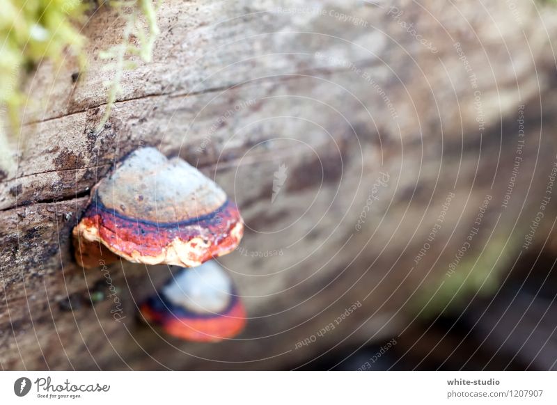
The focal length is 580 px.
Question: What's the depth of the mushroom cap at (157, 214) in this frame? Measure in cm. A rough figure will do.
Answer: approx. 26 centimeters

Question: How much is the width of the mushroom cap at (157, 214)? Measure in cm. A rough figure will do.
Answer: approx. 7 centimeters

